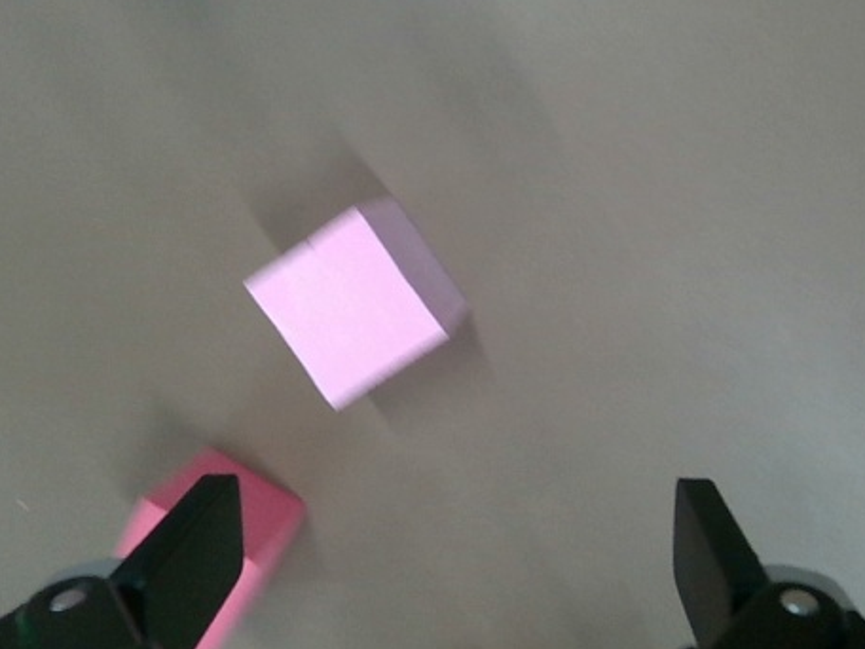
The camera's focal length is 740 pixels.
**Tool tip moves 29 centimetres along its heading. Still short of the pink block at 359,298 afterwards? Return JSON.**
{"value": false}

